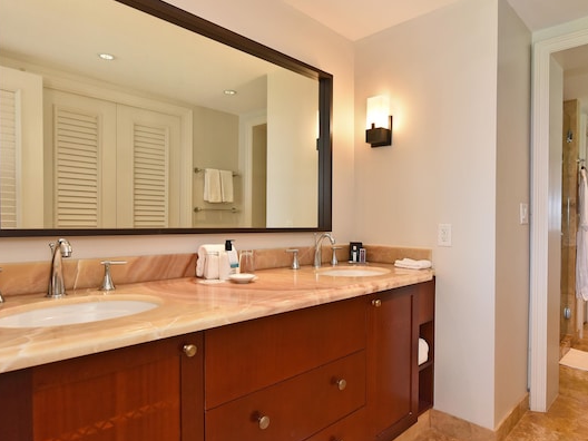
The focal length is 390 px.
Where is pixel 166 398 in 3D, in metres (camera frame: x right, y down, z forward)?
(-0.31, 0.44, 0.97)

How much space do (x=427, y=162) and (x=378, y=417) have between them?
4.20ft

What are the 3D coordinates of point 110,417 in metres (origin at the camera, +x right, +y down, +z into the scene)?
(-0.41, 0.44, 0.89)

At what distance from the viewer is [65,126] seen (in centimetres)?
137

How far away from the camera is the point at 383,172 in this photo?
229cm

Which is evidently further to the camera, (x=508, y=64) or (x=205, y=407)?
(x=508, y=64)

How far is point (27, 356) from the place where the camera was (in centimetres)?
76

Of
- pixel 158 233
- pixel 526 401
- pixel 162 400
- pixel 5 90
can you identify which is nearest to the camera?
pixel 162 400

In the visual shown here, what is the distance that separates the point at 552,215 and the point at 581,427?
3.83 ft

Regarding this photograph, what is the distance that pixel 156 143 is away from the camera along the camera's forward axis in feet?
5.22

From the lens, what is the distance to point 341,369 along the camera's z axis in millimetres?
1475

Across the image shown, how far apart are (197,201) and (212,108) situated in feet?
1.42

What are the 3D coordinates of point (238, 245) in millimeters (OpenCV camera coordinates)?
(-259, 119, 1871)

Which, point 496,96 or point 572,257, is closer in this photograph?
point 496,96

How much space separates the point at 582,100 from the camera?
11.2ft

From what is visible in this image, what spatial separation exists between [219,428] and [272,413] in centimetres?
20

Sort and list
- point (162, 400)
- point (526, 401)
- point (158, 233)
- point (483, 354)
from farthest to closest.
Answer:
point (526, 401)
point (483, 354)
point (158, 233)
point (162, 400)

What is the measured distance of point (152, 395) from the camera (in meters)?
0.95

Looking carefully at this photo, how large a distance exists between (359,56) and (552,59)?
3.66 feet

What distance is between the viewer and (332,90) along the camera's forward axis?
7.53 feet

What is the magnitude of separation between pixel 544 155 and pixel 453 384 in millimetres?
1362

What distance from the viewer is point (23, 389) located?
2.57 ft

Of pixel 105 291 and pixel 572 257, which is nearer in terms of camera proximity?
pixel 105 291
